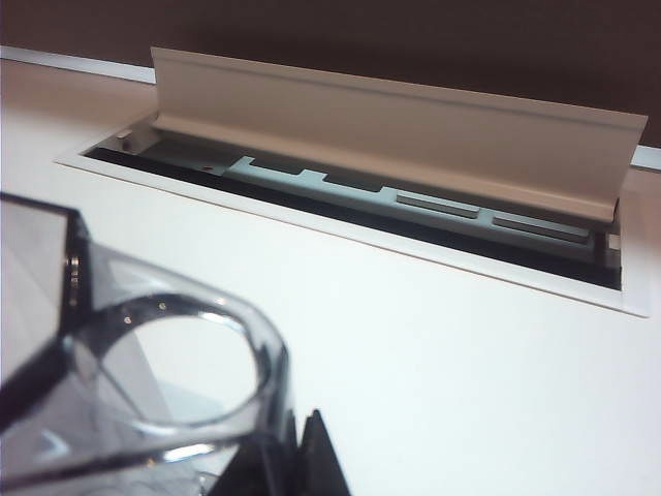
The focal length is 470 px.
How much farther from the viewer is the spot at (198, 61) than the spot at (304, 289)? 5.5 in
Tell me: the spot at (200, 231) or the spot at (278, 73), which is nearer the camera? the spot at (200, 231)
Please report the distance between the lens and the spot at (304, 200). 12.1 in
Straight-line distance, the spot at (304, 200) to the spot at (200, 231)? 2.7 in
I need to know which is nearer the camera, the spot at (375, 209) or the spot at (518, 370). the spot at (518, 370)
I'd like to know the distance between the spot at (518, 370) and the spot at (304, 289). 4.2 in
